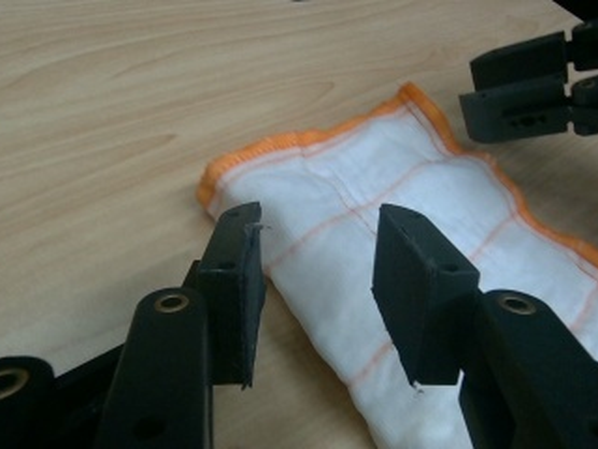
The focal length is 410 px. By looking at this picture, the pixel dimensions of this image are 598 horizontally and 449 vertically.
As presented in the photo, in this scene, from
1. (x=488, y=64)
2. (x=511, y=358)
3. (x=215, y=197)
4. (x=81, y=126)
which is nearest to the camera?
(x=511, y=358)

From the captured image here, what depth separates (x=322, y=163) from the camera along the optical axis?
174mm

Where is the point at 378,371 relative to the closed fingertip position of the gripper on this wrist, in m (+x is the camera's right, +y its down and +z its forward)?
(0.018, 0.035, 0.005)

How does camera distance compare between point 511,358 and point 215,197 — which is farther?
point 215,197

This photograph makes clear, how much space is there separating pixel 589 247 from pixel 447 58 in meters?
0.155

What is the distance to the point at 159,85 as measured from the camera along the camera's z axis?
0.198 meters

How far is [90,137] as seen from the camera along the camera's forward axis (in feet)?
0.558

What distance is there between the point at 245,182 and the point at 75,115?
0.092 meters

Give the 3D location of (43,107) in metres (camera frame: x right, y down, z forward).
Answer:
(-0.113, -0.052, 0.174)

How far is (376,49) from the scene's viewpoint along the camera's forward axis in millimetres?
263

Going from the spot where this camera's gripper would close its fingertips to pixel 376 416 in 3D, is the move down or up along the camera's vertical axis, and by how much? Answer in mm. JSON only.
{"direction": "down", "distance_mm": 48}

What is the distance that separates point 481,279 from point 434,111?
0.292 feet

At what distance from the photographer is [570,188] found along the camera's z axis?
0.749 feet

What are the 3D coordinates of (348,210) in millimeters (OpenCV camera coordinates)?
(19, -5, 157)

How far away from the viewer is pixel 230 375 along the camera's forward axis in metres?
0.076

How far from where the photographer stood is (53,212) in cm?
14.7

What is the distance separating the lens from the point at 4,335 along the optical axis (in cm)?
12.0

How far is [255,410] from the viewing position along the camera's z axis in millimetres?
126

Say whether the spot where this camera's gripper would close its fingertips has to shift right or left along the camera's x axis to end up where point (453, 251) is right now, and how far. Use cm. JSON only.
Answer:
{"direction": "right", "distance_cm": 2.5}

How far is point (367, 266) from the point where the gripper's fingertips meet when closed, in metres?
0.031

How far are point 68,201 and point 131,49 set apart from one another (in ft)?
0.330

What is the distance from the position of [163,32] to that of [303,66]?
81 mm

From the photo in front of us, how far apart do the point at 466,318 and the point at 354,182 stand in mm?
108

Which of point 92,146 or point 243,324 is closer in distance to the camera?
point 243,324

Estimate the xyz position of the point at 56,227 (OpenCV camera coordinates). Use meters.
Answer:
(-0.089, 0.001, 0.144)

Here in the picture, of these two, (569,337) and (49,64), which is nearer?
(569,337)

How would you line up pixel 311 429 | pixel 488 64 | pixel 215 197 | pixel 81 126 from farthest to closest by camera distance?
pixel 488 64, pixel 81 126, pixel 215 197, pixel 311 429
